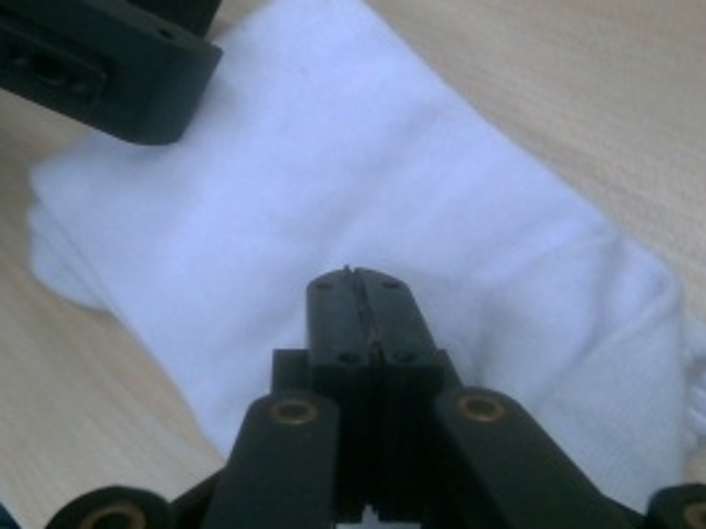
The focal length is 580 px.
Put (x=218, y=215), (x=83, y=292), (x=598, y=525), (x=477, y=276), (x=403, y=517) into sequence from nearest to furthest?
(x=598, y=525) < (x=403, y=517) < (x=477, y=276) < (x=218, y=215) < (x=83, y=292)

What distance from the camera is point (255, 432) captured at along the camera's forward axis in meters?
0.063

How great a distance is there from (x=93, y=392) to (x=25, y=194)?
2.59 inches

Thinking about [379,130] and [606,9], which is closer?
[379,130]

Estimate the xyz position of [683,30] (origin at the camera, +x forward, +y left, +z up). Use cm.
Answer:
(12.2, -6.6, 4.7)

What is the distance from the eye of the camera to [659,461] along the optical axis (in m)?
0.081

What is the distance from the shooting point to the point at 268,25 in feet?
0.453

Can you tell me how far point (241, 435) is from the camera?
0.062 m

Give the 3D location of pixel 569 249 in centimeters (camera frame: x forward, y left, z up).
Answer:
(9.2, -3.3, 0.2)

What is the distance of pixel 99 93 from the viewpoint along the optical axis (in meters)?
0.116

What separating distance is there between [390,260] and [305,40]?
5.6cm

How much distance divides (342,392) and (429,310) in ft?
0.097

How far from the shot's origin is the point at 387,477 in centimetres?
7.3

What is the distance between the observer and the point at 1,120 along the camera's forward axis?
0.174 m

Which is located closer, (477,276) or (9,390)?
(477,276)

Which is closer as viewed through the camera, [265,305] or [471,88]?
[265,305]

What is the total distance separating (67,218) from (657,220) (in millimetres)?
134

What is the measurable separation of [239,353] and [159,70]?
2.39 inches

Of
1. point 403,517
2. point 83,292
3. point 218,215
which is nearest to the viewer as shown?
point 403,517

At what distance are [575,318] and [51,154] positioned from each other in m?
0.151

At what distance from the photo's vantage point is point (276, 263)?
0.109 m

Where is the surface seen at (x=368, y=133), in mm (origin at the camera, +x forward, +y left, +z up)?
(106, -3, 24)

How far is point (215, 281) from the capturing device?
114 mm
